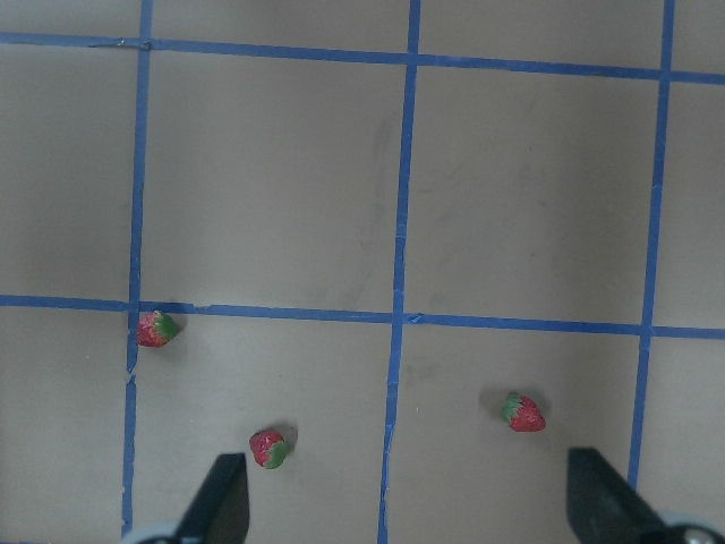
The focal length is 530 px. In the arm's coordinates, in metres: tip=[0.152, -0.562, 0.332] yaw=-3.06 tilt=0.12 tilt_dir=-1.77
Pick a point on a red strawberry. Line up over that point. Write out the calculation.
Red strawberry: at (519, 413)
Going straight down, the gripper lands at: (370, 339)
Error right in the picture ≈ 0.130 m
Error up in the picture ≈ -0.067 m
Picture right, in the arm's axes = (cos(yaw), sin(yaw)) = (cos(-3.06), sin(-3.06)) = (-0.997, -0.082)
Picture up, in the arm's axes = (-sin(yaw), cos(yaw)) = (0.082, -0.997)
Move = error right × picture right + error up × picture up = 0.130 × (-0.997, -0.082) + (-0.067) × (0.082, -0.997) = (-0.135, 0.056) m
Target = tip + move = (0.152, -0.562) + (-0.135, 0.056) = (0.017, -0.506) m
Length of the move = √((-0.135)² + 0.056²) = 0.146 m
Lined up before the move (within 0.02 m)? 0.146 ≥ 0.02, so no
